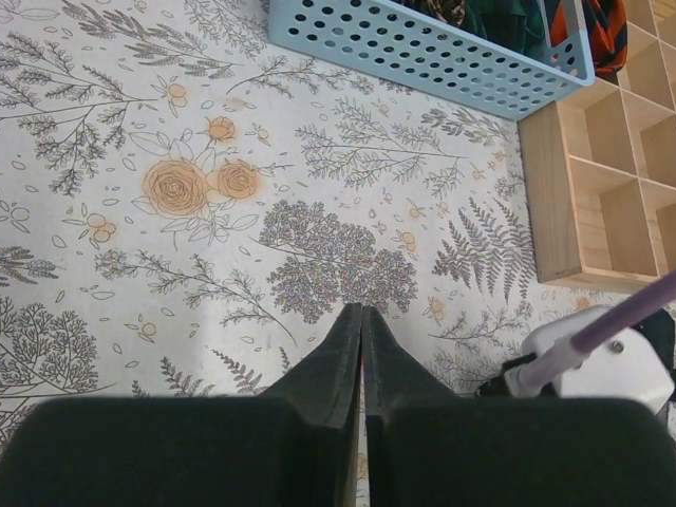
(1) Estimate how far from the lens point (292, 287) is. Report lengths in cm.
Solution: 31.8 centimeters.
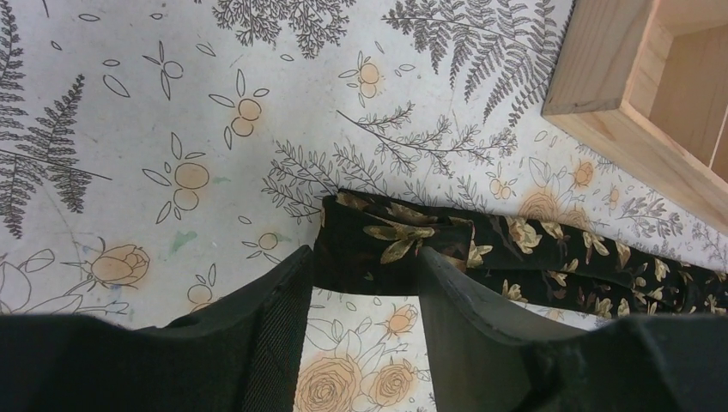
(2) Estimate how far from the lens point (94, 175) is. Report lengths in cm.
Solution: 13.6 centimeters.
